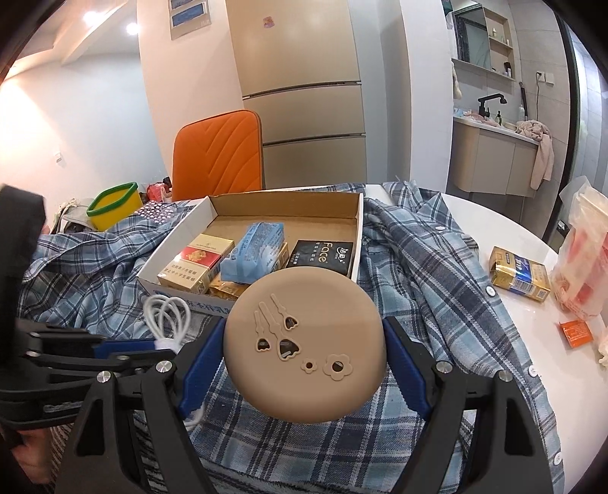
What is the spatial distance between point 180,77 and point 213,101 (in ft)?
1.16

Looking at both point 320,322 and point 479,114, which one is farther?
point 479,114

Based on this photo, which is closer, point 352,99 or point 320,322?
point 320,322

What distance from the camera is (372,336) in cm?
9.9

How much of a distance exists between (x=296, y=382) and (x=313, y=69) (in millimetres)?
1047

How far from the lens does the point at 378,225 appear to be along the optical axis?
272mm

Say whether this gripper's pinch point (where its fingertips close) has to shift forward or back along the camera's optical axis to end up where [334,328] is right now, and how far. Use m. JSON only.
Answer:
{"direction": "back", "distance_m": 0.026}

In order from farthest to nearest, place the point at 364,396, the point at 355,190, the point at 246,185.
the point at 246,185 → the point at 355,190 → the point at 364,396

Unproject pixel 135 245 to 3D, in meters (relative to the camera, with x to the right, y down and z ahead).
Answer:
(-0.287, -0.018, 0.322)

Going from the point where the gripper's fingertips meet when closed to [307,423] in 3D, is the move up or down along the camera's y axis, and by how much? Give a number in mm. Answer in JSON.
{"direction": "down", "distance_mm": 38}

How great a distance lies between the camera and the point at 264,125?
2.982ft

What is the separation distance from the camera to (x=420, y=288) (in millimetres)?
198

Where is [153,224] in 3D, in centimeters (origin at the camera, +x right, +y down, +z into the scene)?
(-29.7, -6.2, 38.9)

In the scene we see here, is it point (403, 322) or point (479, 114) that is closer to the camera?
point (403, 322)

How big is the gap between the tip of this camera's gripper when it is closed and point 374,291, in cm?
11.0

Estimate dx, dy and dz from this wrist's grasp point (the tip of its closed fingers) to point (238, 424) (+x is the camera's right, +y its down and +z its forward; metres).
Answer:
(-0.049, 0.087, 0.004)

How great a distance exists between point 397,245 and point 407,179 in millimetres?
1076

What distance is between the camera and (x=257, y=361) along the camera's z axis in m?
0.10

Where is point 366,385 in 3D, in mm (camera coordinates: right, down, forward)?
(27, 55, 87)

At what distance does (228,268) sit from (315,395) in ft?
0.49

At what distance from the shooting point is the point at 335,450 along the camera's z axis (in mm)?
111

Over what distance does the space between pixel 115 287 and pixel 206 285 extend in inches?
6.40

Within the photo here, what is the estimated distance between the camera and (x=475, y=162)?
94.6 cm

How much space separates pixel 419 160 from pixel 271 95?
30.58 inches

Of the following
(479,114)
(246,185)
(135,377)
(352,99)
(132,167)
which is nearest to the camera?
(135,377)

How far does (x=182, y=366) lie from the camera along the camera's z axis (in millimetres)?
72

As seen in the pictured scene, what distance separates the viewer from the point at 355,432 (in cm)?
12.2
